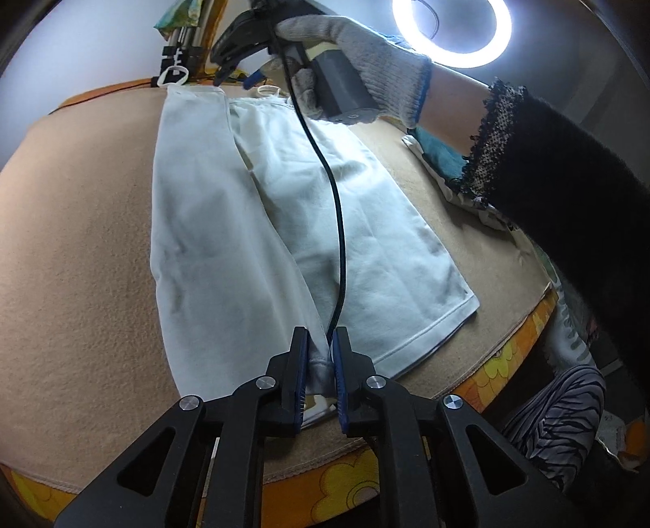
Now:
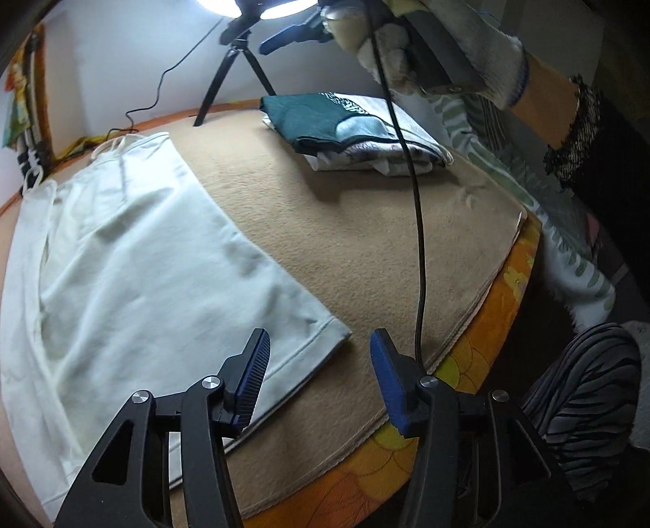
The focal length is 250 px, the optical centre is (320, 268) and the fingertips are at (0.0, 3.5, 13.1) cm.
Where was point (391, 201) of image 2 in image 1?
[484, 241]
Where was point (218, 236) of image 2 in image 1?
[412, 220]
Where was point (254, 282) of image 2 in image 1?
[439, 259]
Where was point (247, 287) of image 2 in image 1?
[436, 260]
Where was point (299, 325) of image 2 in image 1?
[461, 291]
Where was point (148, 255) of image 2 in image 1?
[372, 210]
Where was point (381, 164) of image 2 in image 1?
[484, 215]
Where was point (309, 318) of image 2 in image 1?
[465, 290]
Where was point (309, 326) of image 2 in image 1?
[465, 294]
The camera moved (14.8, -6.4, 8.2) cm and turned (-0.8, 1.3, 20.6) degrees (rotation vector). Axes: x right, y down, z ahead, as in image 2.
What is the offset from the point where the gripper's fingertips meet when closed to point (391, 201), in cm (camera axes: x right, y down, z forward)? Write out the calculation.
Match in image 1: (484, 241)
Lens distortion: too large to triangulate
Estimated depth ≈ 26.2 cm
Right of the camera ≈ 7.8 cm
Down from the camera ≈ -7.5 cm
From the fingertips = (right, down, depth) − fingertips = (7.8, -7.5, 26.2) − (0.0, 3.5, 13.1) = (7.8, -11.0, 13.1) cm
Between the fingers? no
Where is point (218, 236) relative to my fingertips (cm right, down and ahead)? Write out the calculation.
Match in image 1: (412, 220)
Lens distortion: too large to triangulate
Estimated depth ≈ 17.8 cm
Right of the camera ≈ -7.7 cm
Down from the camera ≈ -2.5 cm
From the fingertips = (right, down, depth) − fingertips = (-7.7, -2.5, 17.8) − (0.0, 3.5, 13.1) = (-7.7, -6.0, 4.7) cm
Between the fingers? no
